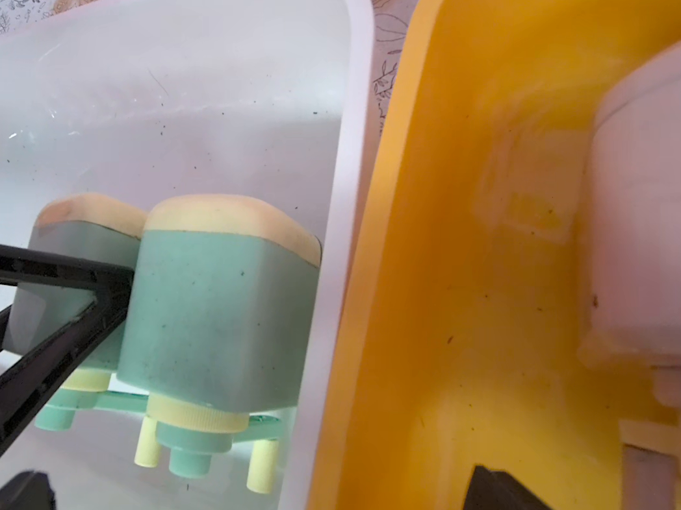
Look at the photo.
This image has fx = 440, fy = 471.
Operator: Can you measure the spot at pixel (283, 310) to the spot at pixel (634, 488)? (in cm)
Robot: 10.6cm
Operator: Could you estimate how far the spot at pixel (229, 54) is from the camera? (in cm)
Robot: 21.8cm
Operator: Tell me which of the spot at pixel (615, 185) and the spot at pixel (406, 156) sits nearer to the lens.
Robot: The spot at pixel (615, 185)
Operator: Is the spot at pixel (634, 488) more distant from the camera than 20cm? Answer yes or no.
Robot: No
Operator: What's the camera depth reading for the spot at pixel (435, 505)? (in cm)
Robot: 16.7cm
